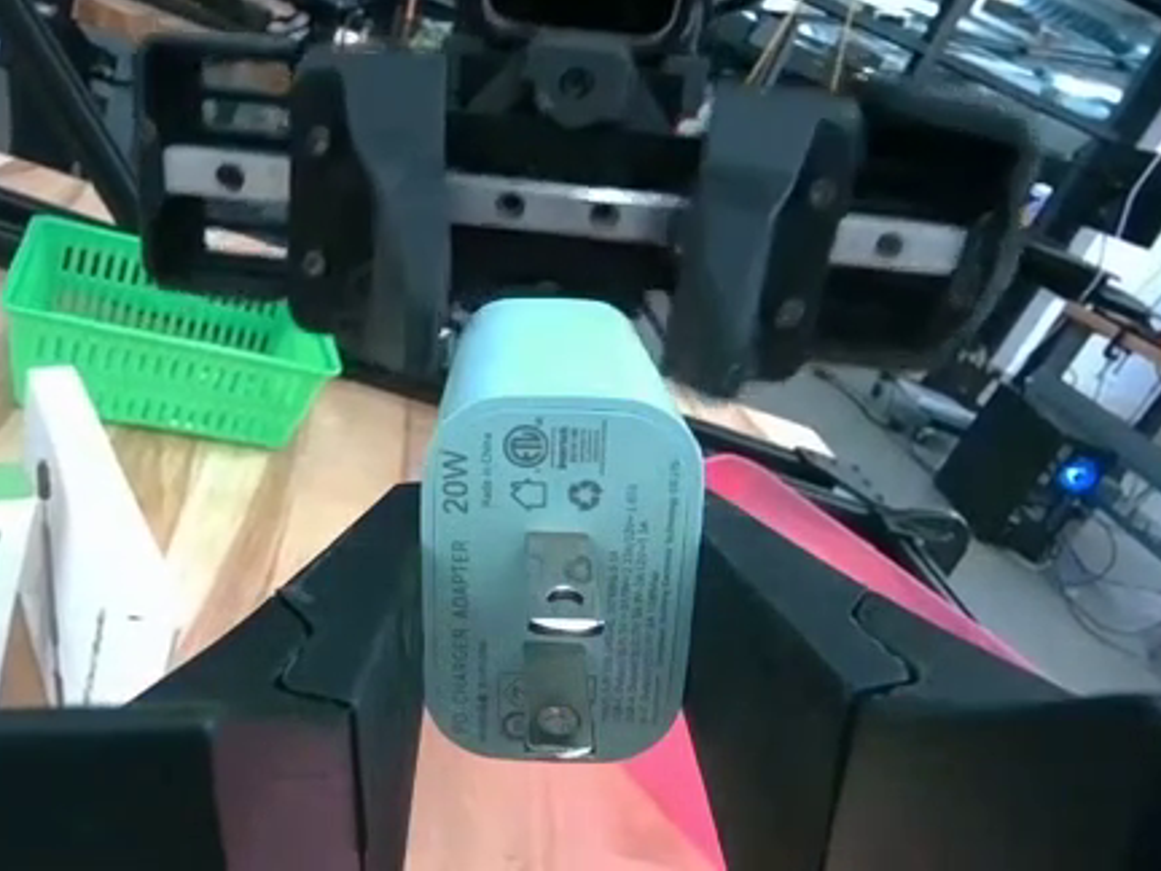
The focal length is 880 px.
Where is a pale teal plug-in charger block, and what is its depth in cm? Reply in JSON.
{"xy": [560, 536], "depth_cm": 8.9}
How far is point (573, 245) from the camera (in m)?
0.19
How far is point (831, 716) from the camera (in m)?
0.06
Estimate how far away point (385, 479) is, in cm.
46.3
